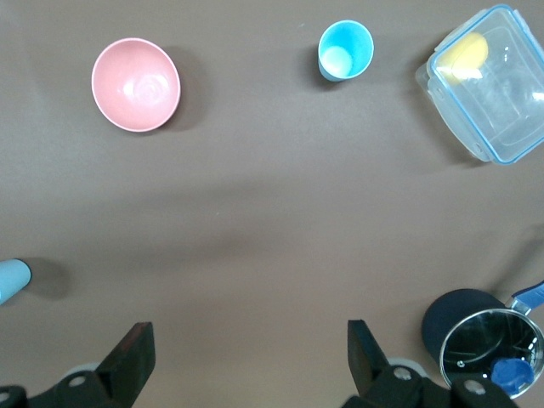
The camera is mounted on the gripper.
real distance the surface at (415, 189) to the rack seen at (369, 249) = not in view
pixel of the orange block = not in the image
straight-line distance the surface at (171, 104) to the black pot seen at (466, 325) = 24.3 inches
